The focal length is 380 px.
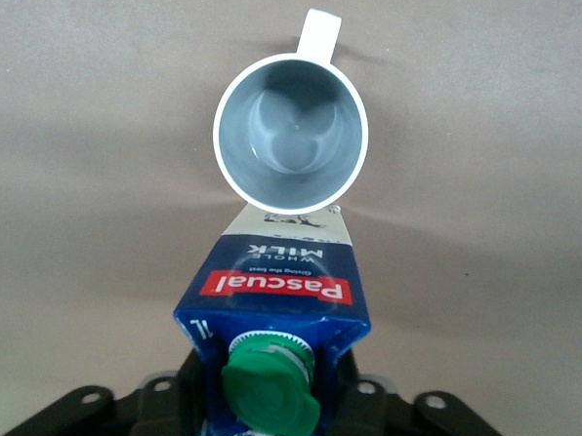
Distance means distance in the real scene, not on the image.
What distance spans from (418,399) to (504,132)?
9.46 inches

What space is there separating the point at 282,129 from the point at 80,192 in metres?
0.174

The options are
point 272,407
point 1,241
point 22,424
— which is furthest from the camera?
point 1,241

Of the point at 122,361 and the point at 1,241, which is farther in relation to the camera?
the point at 122,361

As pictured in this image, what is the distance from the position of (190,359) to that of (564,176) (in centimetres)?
30.0

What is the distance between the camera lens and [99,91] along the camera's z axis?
287mm

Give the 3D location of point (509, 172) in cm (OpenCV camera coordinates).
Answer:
(16.8, -3.5, 28.7)

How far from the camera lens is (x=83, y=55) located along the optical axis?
280 mm

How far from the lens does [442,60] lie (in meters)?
0.268

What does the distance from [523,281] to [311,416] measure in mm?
270

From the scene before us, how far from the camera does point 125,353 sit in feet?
1.160

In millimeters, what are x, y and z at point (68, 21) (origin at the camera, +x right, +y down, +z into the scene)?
(-159, -140, 274)

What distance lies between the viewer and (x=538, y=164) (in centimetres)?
28.4

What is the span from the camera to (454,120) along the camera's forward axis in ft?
0.913

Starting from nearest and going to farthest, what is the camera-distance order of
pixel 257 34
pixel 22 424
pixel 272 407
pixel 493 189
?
pixel 22 424, pixel 272 407, pixel 257 34, pixel 493 189

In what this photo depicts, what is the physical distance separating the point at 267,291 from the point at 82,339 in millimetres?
294

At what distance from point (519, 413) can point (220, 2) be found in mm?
436

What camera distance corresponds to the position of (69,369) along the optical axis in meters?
0.362

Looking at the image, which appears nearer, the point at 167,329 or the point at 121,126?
the point at 121,126

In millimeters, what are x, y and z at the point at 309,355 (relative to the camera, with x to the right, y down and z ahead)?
(6, 47, 128)

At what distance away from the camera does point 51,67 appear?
0.284m

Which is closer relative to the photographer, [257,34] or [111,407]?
[111,407]

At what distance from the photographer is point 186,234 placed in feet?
1.036
